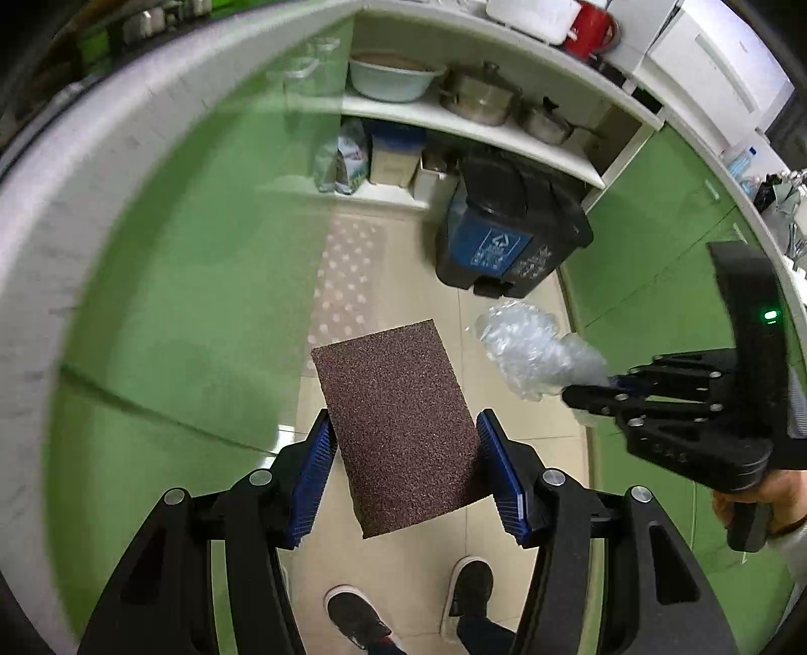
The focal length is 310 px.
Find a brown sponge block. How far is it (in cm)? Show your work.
Pixel: (407, 437)
Endpoints: (338, 444), (467, 409)
Size in pixels = sqrt((467 - 338)^2 + (444 - 409)^2) = 134 px
Actual size ≈ 4.6 cm
Depth = focal length * actual size / size in pixels = 310 * 4.6 / 134 = 10.6 cm
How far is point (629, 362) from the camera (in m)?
0.765
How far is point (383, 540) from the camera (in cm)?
66.8
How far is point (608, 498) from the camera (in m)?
0.067
